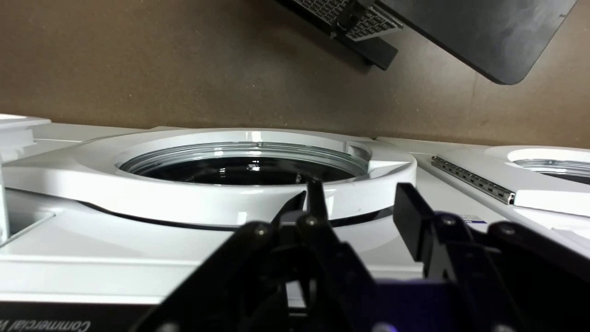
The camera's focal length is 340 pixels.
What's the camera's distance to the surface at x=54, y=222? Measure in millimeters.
About 339 millimeters.

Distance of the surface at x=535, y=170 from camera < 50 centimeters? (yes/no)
No.

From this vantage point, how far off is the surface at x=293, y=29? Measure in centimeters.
About 107.2 centimeters.

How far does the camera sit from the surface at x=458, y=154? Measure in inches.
About 27.9 inches.

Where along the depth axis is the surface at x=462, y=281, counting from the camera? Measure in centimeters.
About 8.7 centimeters.

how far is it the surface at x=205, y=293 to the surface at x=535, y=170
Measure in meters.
About 0.899 meters.

